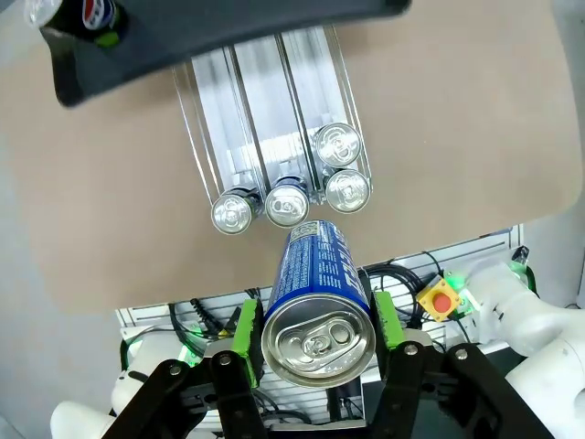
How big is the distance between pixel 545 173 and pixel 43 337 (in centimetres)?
207.4

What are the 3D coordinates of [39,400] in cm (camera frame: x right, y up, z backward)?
(-163.9, -104.3, -143.5)

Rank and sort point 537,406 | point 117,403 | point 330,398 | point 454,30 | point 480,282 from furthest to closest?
1. point 330,398
2. point 480,282
3. point 117,403
4. point 454,30
5. point 537,406

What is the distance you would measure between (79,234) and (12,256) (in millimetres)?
1141

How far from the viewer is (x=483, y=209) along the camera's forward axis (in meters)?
0.52

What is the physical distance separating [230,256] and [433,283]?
1.428 feet

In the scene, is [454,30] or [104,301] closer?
[454,30]

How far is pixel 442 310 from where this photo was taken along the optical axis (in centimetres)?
62.6

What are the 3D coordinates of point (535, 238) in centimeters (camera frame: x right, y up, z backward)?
(120.0, -1.4, -137.6)

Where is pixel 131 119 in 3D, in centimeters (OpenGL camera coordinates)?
(-28.9, 20.0, -49.7)

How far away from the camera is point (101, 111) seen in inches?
19.38

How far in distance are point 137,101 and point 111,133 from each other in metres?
0.08

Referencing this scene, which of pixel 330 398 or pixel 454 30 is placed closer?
pixel 454 30

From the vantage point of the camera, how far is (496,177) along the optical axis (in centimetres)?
50.2

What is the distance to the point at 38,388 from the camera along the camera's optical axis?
4.586 feet

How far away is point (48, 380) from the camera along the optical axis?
1.38m

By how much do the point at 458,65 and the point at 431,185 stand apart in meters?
0.21

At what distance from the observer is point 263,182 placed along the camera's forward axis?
515 mm

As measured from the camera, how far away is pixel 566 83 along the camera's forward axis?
44.0cm

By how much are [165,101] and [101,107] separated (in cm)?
13.4

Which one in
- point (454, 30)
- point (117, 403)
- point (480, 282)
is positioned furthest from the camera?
point (480, 282)

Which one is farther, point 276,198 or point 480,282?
point 480,282

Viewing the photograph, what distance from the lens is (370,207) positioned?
0.53 m
